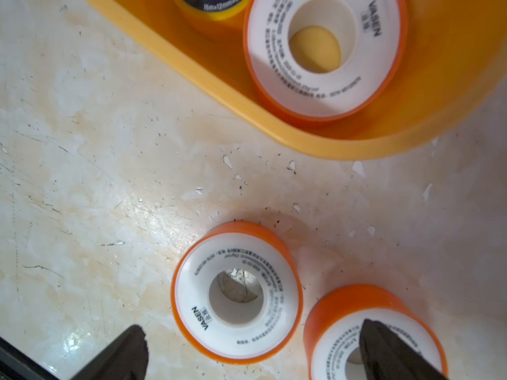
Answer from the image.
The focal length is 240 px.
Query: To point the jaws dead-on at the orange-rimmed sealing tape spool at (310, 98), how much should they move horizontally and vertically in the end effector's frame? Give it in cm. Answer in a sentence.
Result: The alignment correction needed for the orange-rimmed sealing tape spool at (310, 98) in gripper coordinates is 2.5 centimeters right and 8.0 centimeters up.
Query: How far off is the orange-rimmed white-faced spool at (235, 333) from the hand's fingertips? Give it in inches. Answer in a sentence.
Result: Measured at the fingertips, my distance to the orange-rimmed white-faced spool at (235, 333) is 1.7 inches.
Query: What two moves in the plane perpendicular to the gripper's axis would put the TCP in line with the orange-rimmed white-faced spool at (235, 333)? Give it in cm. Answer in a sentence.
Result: To line the gripper up with the orange-rimmed white-faced spool at (235, 333) in its own frame, it should move 1.2 centimeters left and 3.3 centimeters down.
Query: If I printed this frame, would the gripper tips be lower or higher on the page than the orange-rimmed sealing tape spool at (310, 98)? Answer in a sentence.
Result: In the frame, the gripper tips appear lower than the orange-rimmed sealing tape spool at (310, 98).
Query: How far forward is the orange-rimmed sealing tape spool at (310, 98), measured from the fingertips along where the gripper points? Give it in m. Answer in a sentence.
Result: The orange-rimmed sealing tape spool at (310, 98) lies ahead of the gripper tips, along the gripper axis, by 0.059 meters.
